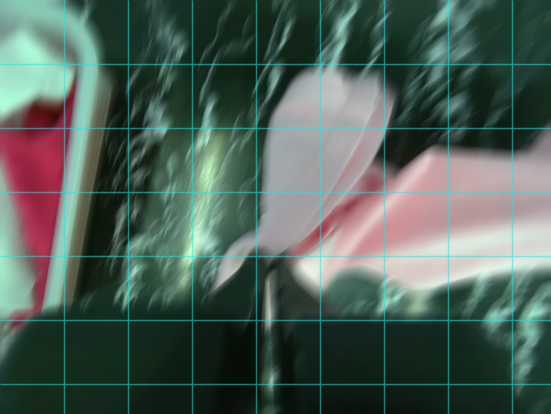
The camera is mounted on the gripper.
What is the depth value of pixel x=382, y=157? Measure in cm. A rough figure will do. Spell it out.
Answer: Thirty-five centimetres
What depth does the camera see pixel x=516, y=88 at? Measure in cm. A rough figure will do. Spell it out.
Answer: Thirty-three centimetres
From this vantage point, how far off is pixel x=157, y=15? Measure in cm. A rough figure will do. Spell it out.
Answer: Thirty-three centimetres
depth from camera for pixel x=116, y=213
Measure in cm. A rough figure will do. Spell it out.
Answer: Thirty-seven centimetres
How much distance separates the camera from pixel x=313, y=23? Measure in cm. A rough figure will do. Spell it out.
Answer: Thirty-two centimetres
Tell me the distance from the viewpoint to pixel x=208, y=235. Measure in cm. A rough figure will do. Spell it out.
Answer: Thirty-eight centimetres
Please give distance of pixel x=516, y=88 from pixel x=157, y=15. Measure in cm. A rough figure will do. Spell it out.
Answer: Thirty-six centimetres
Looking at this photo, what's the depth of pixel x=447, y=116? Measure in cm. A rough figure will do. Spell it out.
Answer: Thirty-four centimetres
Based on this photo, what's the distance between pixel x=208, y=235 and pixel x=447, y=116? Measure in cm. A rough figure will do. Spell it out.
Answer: Twenty-eight centimetres
